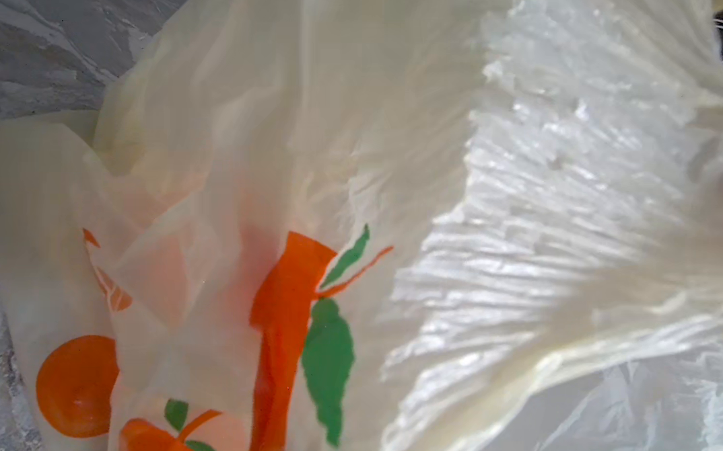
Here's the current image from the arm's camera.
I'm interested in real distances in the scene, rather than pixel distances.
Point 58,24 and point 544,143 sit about 0.259 m from each other.
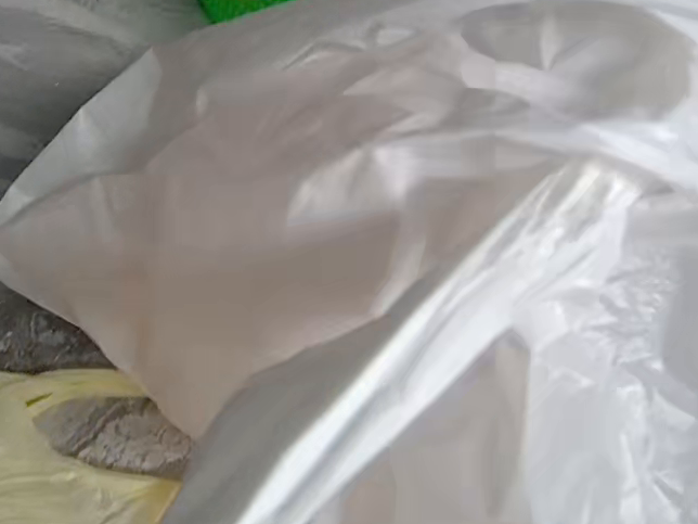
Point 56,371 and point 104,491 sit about 0.049 m from each other.
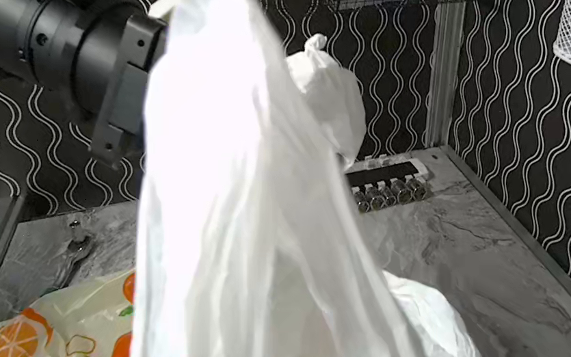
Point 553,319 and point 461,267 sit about 0.130 m from each other.
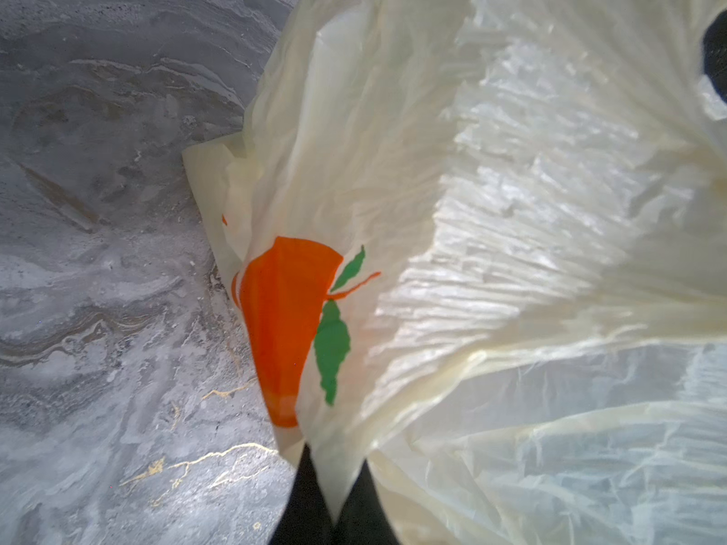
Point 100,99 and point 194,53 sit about 0.083 m from each other.
